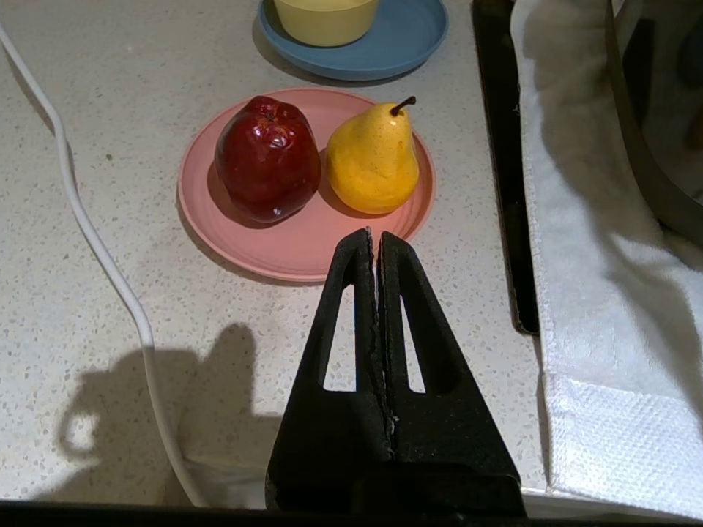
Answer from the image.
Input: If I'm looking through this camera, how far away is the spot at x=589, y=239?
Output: 38.6 cm
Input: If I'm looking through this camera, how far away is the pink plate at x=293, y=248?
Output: 36.0 cm
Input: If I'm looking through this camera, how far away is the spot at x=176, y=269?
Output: 34.5 cm
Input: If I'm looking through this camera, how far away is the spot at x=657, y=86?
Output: 35.1 cm
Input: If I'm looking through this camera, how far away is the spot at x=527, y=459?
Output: 29.7 cm
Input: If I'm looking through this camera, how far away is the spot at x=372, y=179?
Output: 34.5 cm
